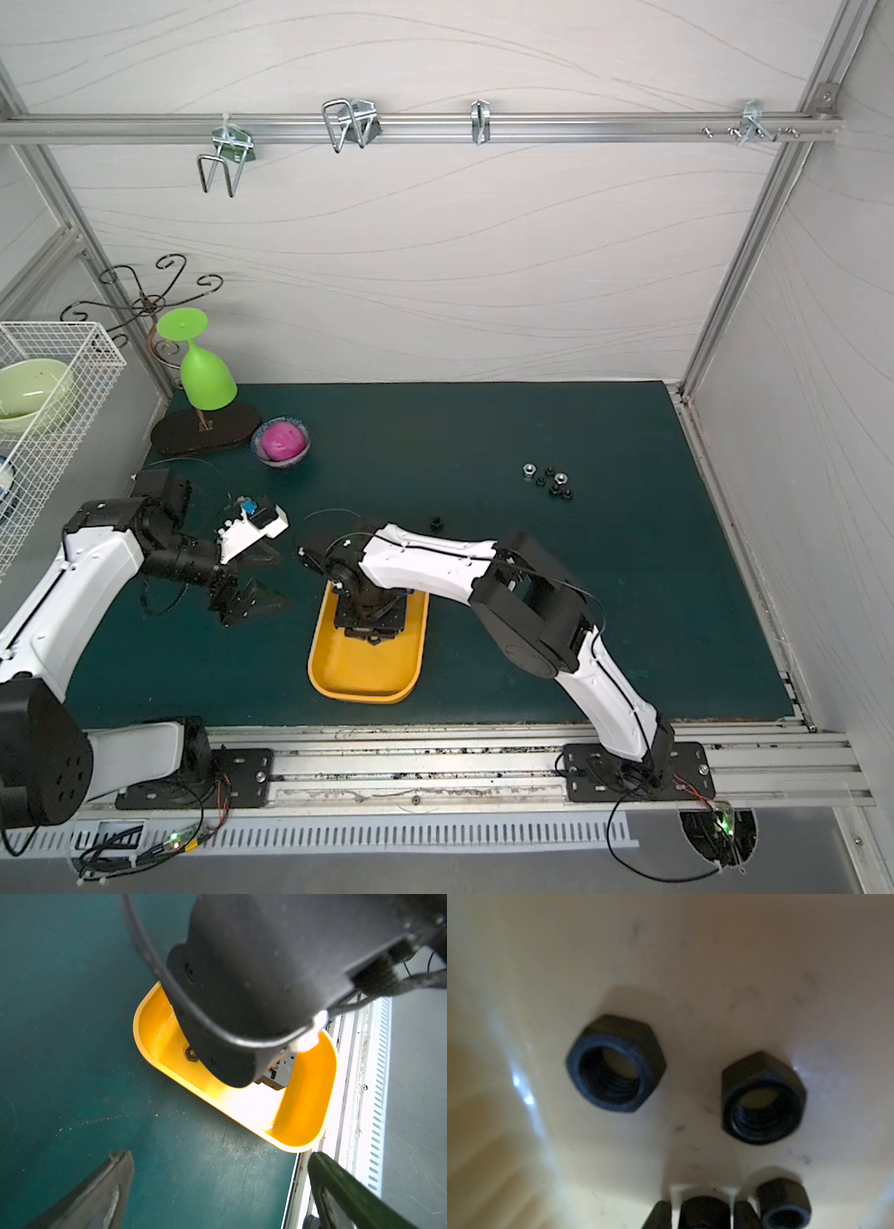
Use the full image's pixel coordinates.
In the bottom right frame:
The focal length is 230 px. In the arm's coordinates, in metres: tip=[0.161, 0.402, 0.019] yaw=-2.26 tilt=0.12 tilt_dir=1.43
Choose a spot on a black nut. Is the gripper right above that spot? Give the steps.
Black nut: pixel (704, 1228)
Spot straight below the gripper: (694, 1217)
Offset right in the image ≈ 0.004 m
Offset up in the image ≈ 0.010 m, ignoring height (the point only appears below the landing spot because of the viewpoint)
Image right, in the arm's axes = (cos(yaw), sin(yaw)) = (cos(-2.26), sin(-2.26)) = (-0.636, -0.772)
Image up, in the arm's axes = (-sin(yaw), cos(yaw)) = (0.772, -0.636)
Move = offset right * image right + offset up * image up = 0.004 * (-0.636, -0.772) + 0.010 * (0.772, -0.636) = (0.005, -0.009) m
Target = tip + move = (0.161, 0.402) + (0.005, -0.009) = (0.166, 0.393) m
Length of the move = sqrt(0.005^2 + (-0.009)^2) = 0.010 m
Lined up (within 0.02 m)? 0.010 < 0.02, so yes
